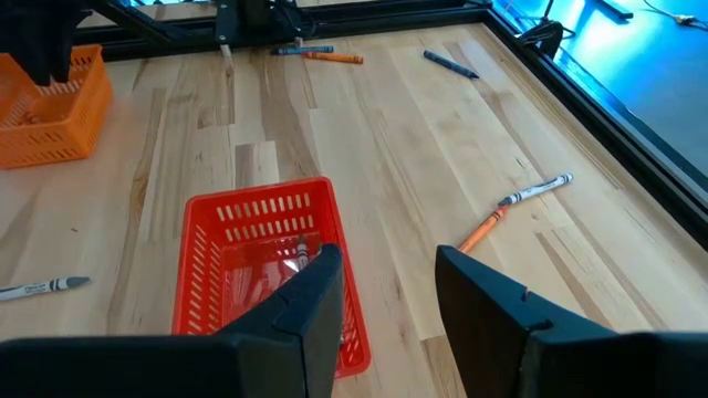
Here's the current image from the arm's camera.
Prompt: What is the two-direction offset between the gripper axis and the grey-white crayon at (62, 283)? (Unit: centimeters) Leave out the unit. Use signs: + is right and up.
Response: [-25.5, -11.0]

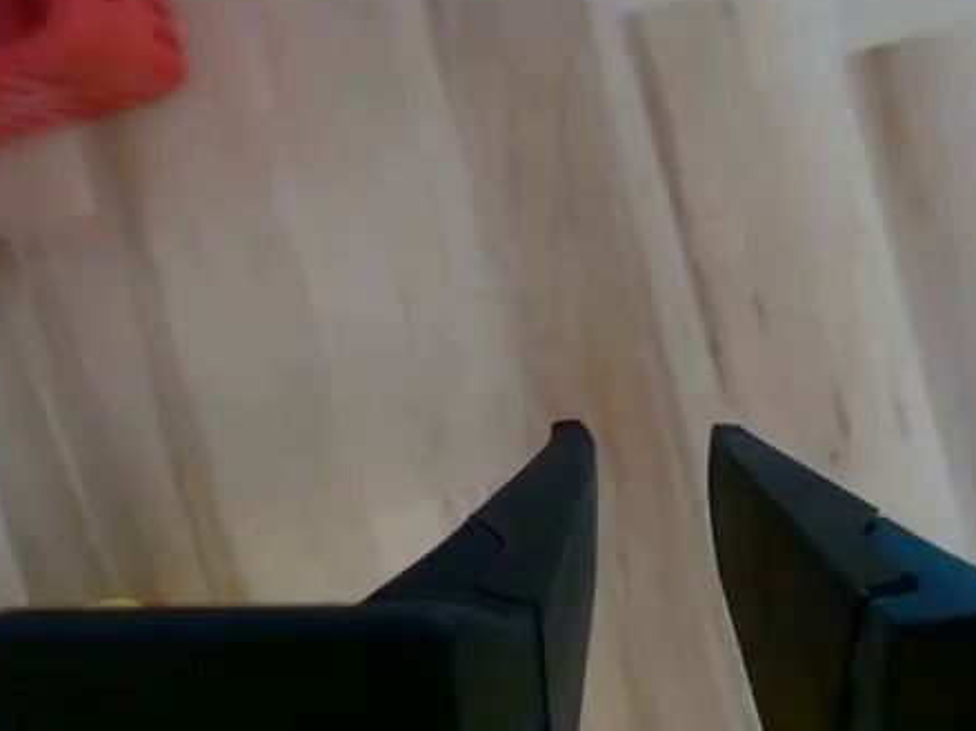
Prompt: What is the two-direction offset between the gripper axis and the red basket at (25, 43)? (Unit: centimeters) Leave out the unit. Use signs: + is right and up.
Response: [-10.0, 5.9]

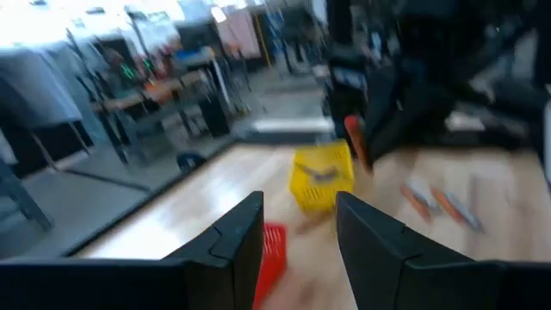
Prompt: What is the two-direction offset between the gripper axis and the red basket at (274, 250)? (Unit: centimeters) Leave out the unit. Positive means right and up.
Response: [-1.5, -18.4]

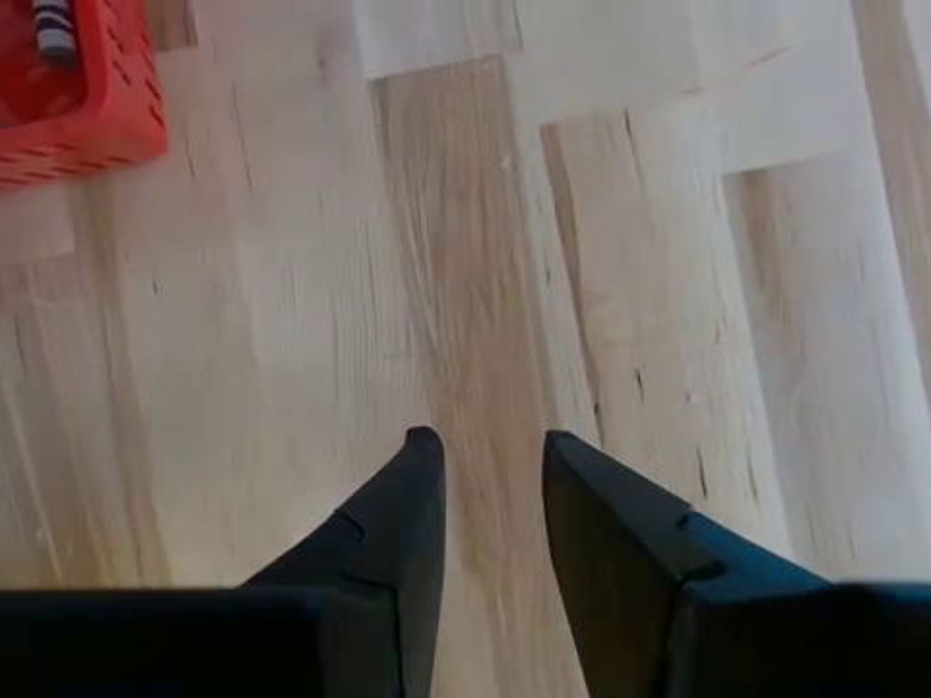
Prompt: What is the two-direction offset between the gripper axis and the red basket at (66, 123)? (Unit: centimeters) Leave out the unit. Count right and up as positive.
Response: [-8.0, 5.5]

